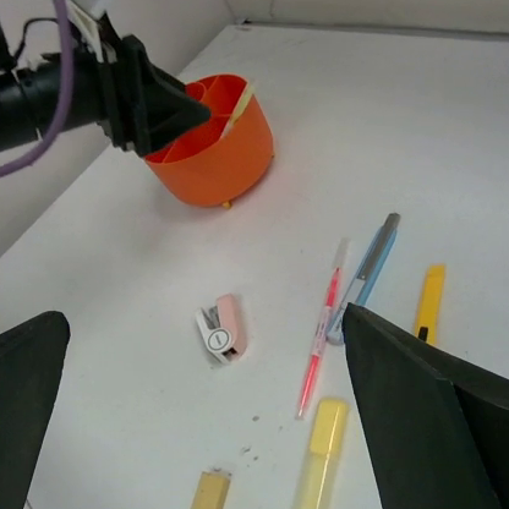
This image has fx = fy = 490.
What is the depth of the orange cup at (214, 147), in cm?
55.7
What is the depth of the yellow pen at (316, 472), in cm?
36.8
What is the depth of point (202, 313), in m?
0.473
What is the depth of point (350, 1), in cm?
68.0
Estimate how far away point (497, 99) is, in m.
0.489
